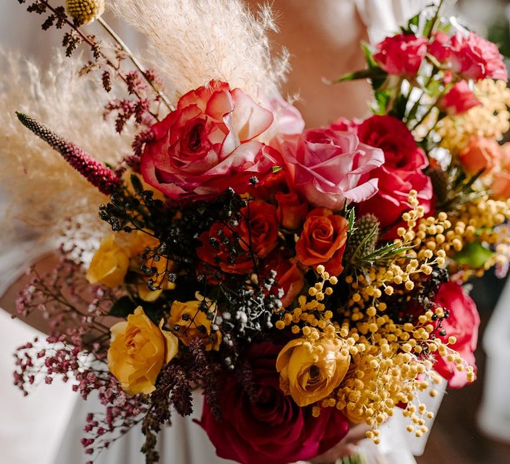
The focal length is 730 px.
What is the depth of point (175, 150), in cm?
43.4
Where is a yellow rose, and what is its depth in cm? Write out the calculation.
Position in the image: (139, 352)
Endpoints: (132, 394), (141, 306)
Size in pixels = √((141 - 132)² + (394 - 306)²) = 88 px
Physical size ≈ 5.6 cm
Distance = focal length · physical size / size in pixels = 730 · 5.6 / 88 = 46.5 cm
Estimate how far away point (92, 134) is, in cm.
55.1
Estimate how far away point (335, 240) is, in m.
0.450
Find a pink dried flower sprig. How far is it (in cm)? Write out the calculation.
Position in the image: (74, 156)
Endpoints: (16, 113), (115, 188)
Size in pixels = √((115 - 16)² + (188 - 113)²) = 124 px
Physical size ≈ 7.9 cm
Distance = focal length · physical size / size in pixels = 730 · 7.9 / 124 = 46.5 cm
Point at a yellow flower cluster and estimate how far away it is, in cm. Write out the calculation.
Position in the image: (376, 332)
Endpoints: (338, 407), (439, 213)
Size in pixels = √((439 - 338)² + (407 - 213)²) = 219 px
Physical size ≈ 13.9 cm
Distance = focal length · physical size / size in pixels = 730 · 13.9 / 219 = 46.3 cm
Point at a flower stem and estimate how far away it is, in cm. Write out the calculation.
Position in the image: (134, 61)
Endpoints: (99, 16), (173, 110)
Size in pixels = √((173 - 99)² + (110 - 16)²) = 120 px
Physical size ≈ 7.6 cm
Distance = focal length · physical size / size in pixels = 730 · 7.6 / 120 = 46.2 cm
